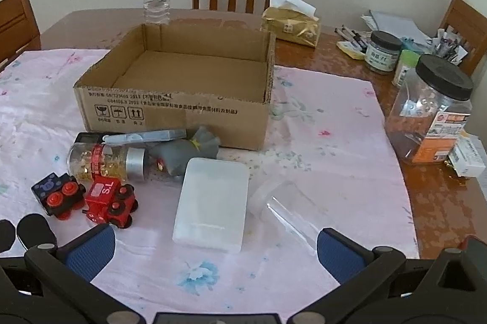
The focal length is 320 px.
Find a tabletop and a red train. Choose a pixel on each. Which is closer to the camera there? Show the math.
Tabletop: at (439, 204), depth ≈ 34.7 cm
Red train: at (112, 200), depth ≈ 31.2 cm
Comparison: 31.2 < 34.7
Answer: red train
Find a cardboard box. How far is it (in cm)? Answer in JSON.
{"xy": [177, 95], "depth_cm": 35.6}
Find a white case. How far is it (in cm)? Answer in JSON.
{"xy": [213, 204], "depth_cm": 28.9}
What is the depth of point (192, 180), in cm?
30.1
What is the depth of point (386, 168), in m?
0.390
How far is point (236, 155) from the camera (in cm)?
39.8
